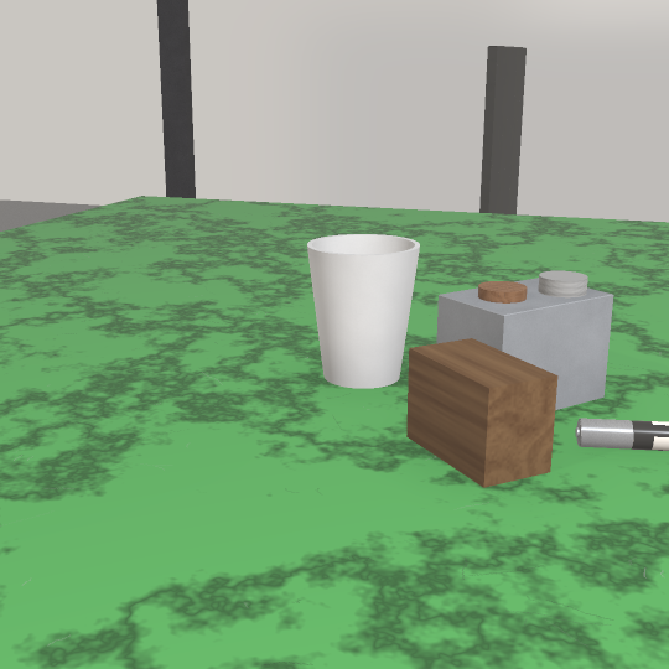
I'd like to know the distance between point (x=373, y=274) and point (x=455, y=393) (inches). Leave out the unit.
4.4
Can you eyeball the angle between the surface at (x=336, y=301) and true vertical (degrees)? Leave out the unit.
7
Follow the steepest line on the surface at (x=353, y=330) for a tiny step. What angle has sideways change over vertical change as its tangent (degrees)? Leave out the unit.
7
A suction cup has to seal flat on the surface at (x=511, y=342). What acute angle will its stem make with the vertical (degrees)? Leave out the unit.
90
